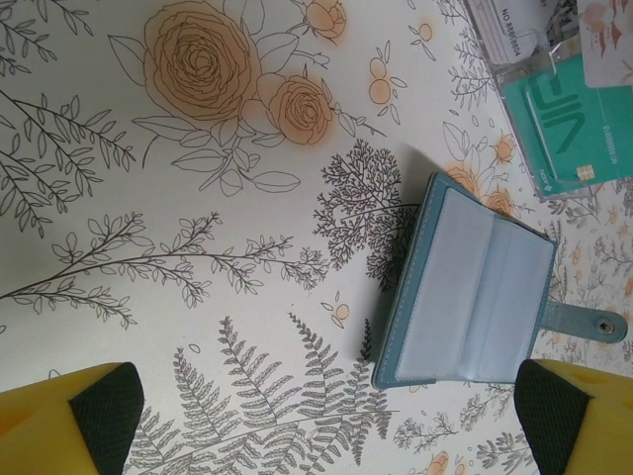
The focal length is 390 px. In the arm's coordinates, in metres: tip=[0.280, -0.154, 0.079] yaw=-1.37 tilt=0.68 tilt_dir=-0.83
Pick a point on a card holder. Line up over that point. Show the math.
Card holder: pixel (469, 311)
Going straight down, the gripper lands at: (227, 311)
Gap right in the image: about 0.132 m
Gap up in the image: about -0.021 m
Image right, in the arm's axes = (cos(yaw), sin(yaw)) = (cos(-1.37), sin(-1.37)) = (0.199, -0.980)
Image up, in the arm's axes = (-sin(yaw), cos(yaw)) = (0.980, 0.199)
Move = gap right * image right + gap up * image up = 0.132 * (0.199, -0.980) + (-0.021) * (0.980, 0.199) = (0.006, -0.134) m
Target = tip + move = (0.280, -0.154) + (0.006, -0.134) = (0.286, -0.288) m
Length of the move = sqrt(0.006^2 + (-0.134)^2) = 0.134 m
Lined up already (within 0.02 m)? 0.134 >= 0.02, so no
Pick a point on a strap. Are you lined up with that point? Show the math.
Strap: pixel (600, 326)
Going straight down, the gripper lands at: (227, 311)
Gap right in the image: about 0.243 m
Gap up in the image: about -0.046 m
Image right, in the arm's axes = (cos(yaw), sin(yaw)) = (cos(-1.37), sin(-1.37)) = (0.199, -0.980)
Image up, in the arm's axes = (-sin(yaw), cos(yaw)) = (0.980, 0.199)
Move = gap right * image right + gap up * image up = 0.243 * (0.199, -0.980) + (-0.046) * (0.980, 0.199) = (0.003, -0.247) m
Target = tip + move = (0.280, -0.154) + (0.003, -0.247) = (0.283, -0.401) m
Length of the move = sqrt(0.003^2 + (-0.247)^2) = 0.247 m
Lined up (within 0.02 m)? 0.247 >= 0.02, so no
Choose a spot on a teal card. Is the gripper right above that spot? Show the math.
Teal card: pixel (575, 128)
Going straight down, the gripper lands at: (227, 311)
Gap right in the image: about 0.200 m
Gap up in the image: about 0.080 m
Image right, in the arm's axes = (cos(yaw), sin(yaw)) = (cos(-1.37), sin(-1.37)) = (0.199, -0.980)
Image up, in the arm's axes = (-sin(yaw), cos(yaw)) = (0.980, 0.199)
Move = gap right * image right + gap up * image up = 0.200 * (0.199, -0.980) + 0.080 * (0.980, 0.199) = (0.118, -0.180) m
Target = tip + move = (0.280, -0.154) + (0.118, -0.180) = (0.398, -0.334) m
Length of the move = sqrt(0.118^2 + (-0.180)^2) = 0.215 m
Lined up (within 0.02 m)? 0.215 >= 0.02, so no
